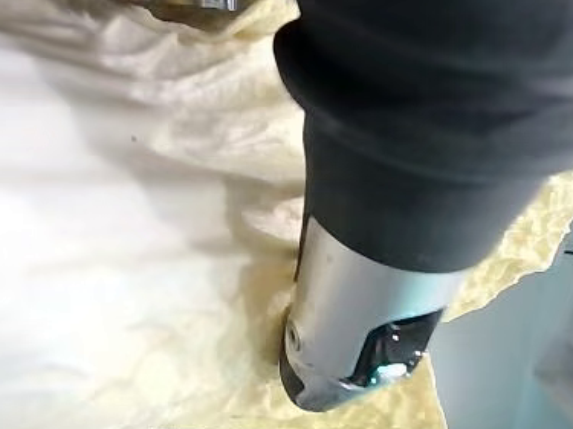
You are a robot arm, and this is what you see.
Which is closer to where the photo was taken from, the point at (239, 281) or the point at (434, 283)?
the point at (434, 283)
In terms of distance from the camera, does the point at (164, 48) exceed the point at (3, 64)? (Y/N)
Y
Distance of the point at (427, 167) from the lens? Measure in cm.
about 6.5 cm
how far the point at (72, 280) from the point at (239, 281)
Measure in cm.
about 4.1 cm
